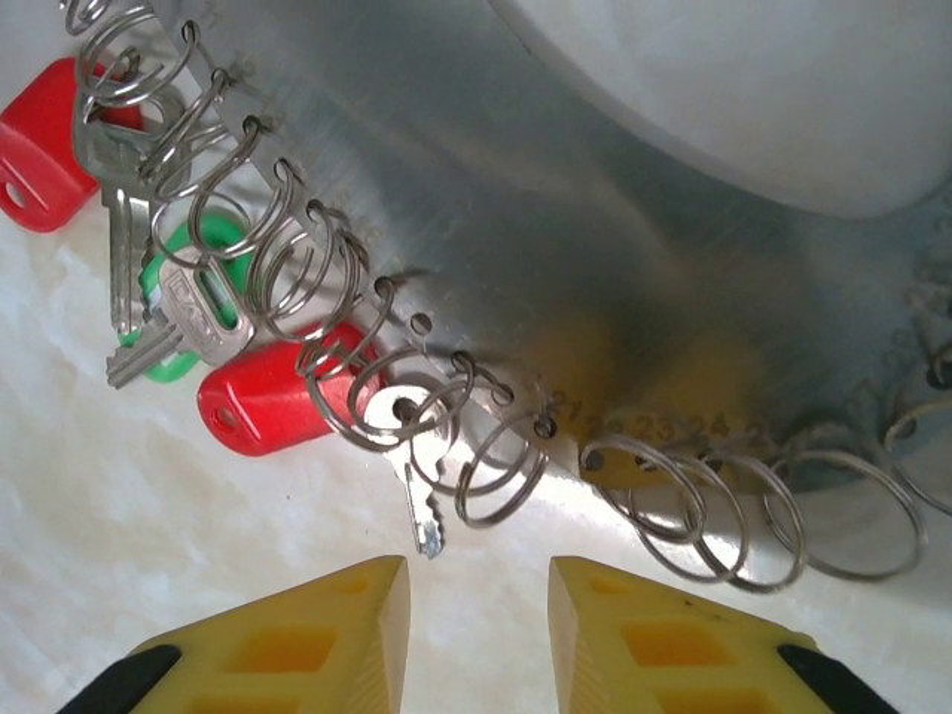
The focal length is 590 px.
Input: If the silver key seen at (432, 445) were moved to the other side of the red key seen at (45, 186), which way would it travel in the picture, left or right?
Output: Left.
Input: Would a gripper starting at the right edge of the image have less or more risk of hitting the red key seen at (45, 186) than one at the left edge?
Output: Less.
